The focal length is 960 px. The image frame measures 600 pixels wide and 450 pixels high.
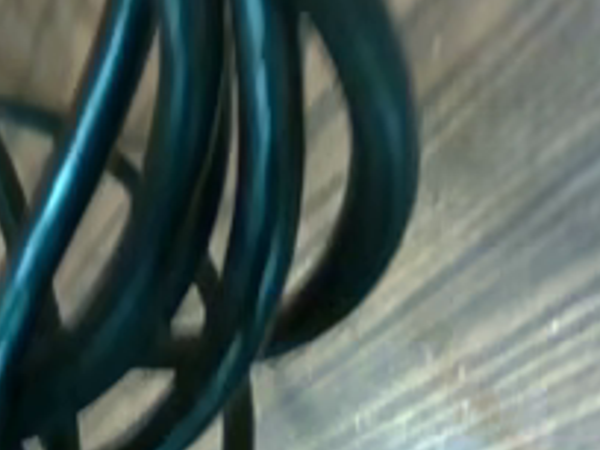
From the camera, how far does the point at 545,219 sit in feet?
0.502

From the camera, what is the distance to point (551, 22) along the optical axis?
5.22 inches

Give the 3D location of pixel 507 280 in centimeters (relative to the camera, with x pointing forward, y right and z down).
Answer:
(16.3, 3.1, 0.9)

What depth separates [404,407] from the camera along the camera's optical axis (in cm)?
19.1

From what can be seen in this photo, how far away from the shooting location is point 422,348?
7.07 inches

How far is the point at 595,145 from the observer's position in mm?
142

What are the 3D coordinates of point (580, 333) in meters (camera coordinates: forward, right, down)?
(0.165, 0.042, 0.017)

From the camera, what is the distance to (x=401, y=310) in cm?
17.5

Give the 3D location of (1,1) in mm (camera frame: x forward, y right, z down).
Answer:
(158, -51, -39)

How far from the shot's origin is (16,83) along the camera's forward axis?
171 mm

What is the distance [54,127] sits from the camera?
17.1cm

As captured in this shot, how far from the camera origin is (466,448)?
193mm
